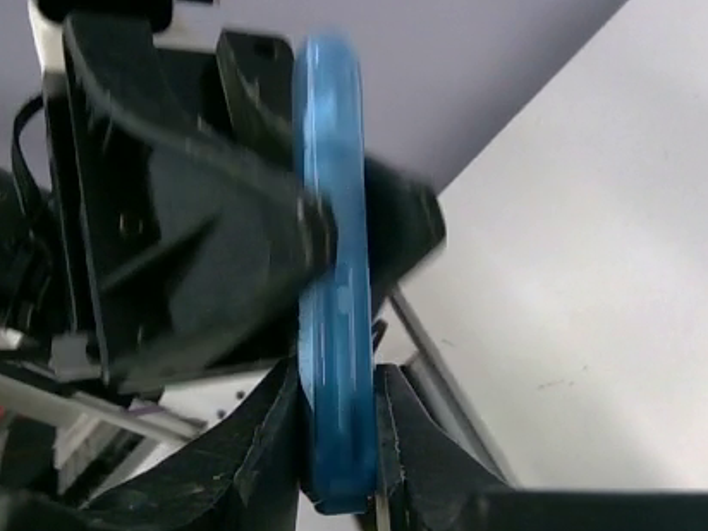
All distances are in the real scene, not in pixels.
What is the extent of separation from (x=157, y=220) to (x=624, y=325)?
1.308 feet

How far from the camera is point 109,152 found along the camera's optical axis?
0.178 m

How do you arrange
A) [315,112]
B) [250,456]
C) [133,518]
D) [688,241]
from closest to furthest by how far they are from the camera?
[133,518] < [250,456] < [315,112] < [688,241]

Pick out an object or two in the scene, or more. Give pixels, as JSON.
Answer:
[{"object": "barrel", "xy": [335, 279]}]

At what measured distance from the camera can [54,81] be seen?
0.193m

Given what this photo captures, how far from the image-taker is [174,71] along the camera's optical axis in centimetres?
19.9

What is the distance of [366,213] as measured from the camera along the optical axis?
13.8cm

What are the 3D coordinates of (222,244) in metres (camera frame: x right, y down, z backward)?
(-0.026, -0.004, -0.134)

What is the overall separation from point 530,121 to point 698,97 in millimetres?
163

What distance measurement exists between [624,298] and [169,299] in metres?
0.409

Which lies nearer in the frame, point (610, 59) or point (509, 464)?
point (509, 464)

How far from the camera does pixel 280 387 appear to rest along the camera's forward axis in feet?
0.411

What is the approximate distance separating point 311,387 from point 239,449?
3.0 cm

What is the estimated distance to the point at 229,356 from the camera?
16.9cm

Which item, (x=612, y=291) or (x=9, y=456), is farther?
(x=9, y=456)

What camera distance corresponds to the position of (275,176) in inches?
4.64

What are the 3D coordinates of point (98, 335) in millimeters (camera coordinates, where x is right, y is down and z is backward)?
(-63, 18, -167)

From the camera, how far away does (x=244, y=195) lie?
0.408 ft
